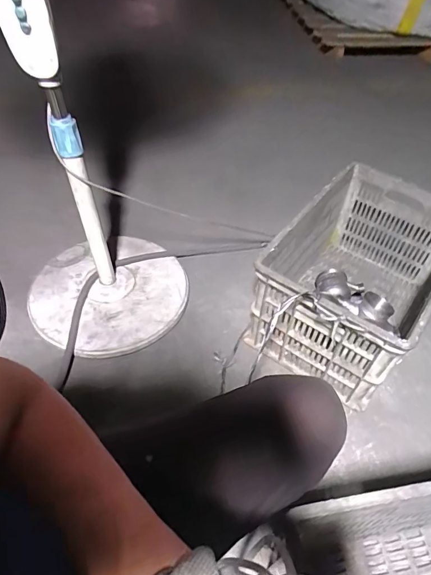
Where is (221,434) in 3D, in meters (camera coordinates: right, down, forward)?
(0.006, 0.140, 0.376)

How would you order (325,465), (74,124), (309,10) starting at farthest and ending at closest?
1. (309,10)
2. (74,124)
3. (325,465)

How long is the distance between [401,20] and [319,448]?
2001 millimetres

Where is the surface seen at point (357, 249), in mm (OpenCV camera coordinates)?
(393, -105, 1092)

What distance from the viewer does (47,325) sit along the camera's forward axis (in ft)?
3.022

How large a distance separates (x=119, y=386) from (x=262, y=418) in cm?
53.8

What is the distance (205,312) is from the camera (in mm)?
995

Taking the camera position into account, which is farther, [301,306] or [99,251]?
[99,251]

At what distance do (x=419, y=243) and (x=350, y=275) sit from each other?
0.632 ft

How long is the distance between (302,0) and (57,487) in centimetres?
226.7

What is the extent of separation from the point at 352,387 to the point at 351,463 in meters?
0.146

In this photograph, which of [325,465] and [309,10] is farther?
[309,10]

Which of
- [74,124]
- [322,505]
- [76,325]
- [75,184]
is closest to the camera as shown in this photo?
[322,505]

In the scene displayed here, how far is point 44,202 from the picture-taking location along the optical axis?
1.293 meters

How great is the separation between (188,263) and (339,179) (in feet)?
1.455

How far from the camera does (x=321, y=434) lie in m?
0.393

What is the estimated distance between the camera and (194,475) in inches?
14.10

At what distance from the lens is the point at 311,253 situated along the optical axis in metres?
1.026

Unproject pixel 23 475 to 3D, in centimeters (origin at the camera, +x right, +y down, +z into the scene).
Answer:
(-11.1, 11.0, 23.4)

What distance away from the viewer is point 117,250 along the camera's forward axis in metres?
1.046

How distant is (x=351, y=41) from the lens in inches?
68.27

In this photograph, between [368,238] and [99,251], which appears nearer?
[99,251]

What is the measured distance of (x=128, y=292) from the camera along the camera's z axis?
968 millimetres
